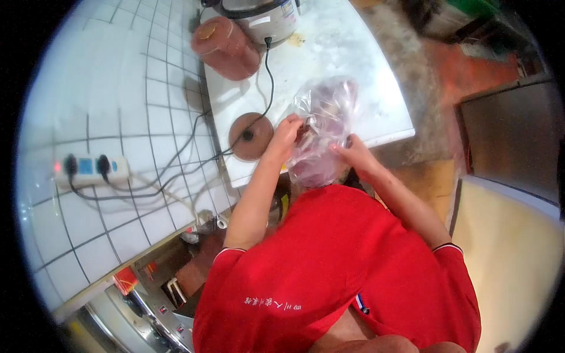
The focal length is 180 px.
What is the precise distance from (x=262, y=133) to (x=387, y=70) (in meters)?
0.478

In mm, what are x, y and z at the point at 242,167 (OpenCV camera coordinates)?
(-176, -43, 590)

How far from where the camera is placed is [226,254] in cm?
31.9

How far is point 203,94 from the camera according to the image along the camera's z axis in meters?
0.644

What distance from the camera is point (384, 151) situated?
54.41 inches

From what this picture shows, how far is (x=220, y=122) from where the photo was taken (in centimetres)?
58.9

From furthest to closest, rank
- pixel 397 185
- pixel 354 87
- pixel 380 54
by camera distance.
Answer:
pixel 380 54 > pixel 354 87 > pixel 397 185

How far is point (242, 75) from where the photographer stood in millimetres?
540

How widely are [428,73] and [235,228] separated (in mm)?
1960

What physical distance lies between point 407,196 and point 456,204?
6.220ft

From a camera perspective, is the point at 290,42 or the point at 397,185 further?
the point at 290,42

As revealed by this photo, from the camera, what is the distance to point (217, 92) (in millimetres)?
564

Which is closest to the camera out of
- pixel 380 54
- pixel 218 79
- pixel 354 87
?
pixel 354 87

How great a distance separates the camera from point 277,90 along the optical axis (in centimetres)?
53.4

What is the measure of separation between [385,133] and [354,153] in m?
0.186

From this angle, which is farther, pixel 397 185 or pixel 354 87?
pixel 354 87

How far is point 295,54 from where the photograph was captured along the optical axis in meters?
0.512

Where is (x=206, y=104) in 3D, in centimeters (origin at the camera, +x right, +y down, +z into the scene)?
(-38.0, -32.7, 65.8)

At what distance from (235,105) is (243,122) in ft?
0.270

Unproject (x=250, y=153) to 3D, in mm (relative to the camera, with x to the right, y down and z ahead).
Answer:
(-144, -88, 566)

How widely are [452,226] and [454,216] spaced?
0.573 feet

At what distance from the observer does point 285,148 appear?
43.1cm
